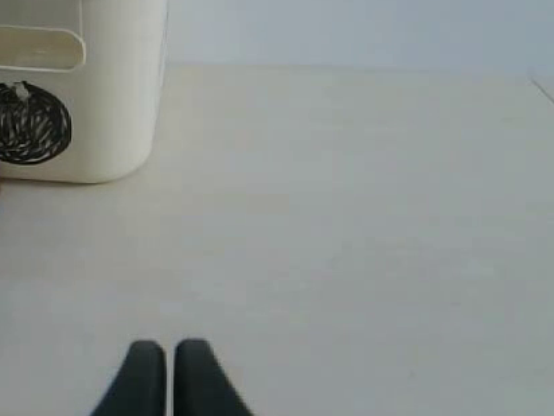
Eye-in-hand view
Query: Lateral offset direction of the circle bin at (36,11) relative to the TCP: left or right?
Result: left
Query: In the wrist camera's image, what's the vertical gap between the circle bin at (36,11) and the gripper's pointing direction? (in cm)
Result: 4.4 up
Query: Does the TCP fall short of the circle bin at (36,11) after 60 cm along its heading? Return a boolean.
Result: false
